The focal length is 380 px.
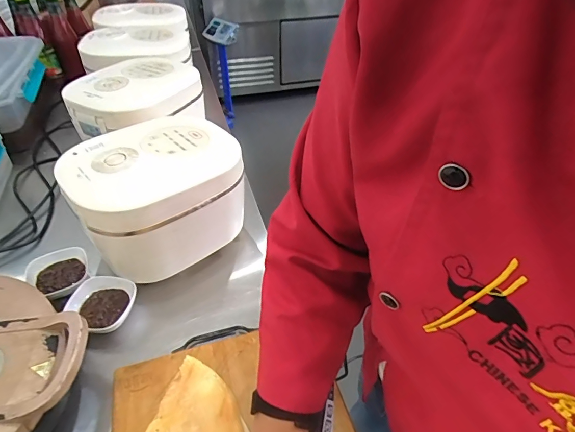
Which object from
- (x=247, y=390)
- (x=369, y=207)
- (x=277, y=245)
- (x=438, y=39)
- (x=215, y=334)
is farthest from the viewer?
(x=215, y=334)

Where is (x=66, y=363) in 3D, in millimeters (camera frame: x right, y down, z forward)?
(-256, 170, 440)

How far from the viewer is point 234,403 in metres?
0.475

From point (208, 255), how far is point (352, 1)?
1.822 ft

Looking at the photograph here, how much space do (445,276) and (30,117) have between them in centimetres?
116.2

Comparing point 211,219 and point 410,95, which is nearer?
point 410,95

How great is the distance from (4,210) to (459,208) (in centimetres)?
101.4

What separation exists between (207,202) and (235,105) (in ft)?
7.706

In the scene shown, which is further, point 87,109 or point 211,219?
point 87,109

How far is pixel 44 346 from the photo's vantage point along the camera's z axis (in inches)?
19.17

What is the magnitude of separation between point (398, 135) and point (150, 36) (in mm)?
1095

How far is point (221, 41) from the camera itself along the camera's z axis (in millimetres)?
2269

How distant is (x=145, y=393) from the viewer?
52.8 centimetres

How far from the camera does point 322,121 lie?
0.957ft

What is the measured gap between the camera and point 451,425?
0.294m

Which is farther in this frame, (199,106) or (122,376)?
(199,106)

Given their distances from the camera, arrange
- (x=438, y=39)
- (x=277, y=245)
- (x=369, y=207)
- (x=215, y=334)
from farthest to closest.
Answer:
1. (x=215, y=334)
2. (x=277, y=245)
3. (x=369, y=207)
4. (x=438, y=39)

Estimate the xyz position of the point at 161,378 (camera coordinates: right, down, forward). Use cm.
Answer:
(-18.0, 23.0, 54.3)

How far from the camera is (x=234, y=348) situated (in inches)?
22.70

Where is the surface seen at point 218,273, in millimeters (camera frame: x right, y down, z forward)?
(-132, 111, 731)

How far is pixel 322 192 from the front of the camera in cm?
31.4

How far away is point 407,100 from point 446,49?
0.029 meters

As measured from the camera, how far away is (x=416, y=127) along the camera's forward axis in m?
0.193
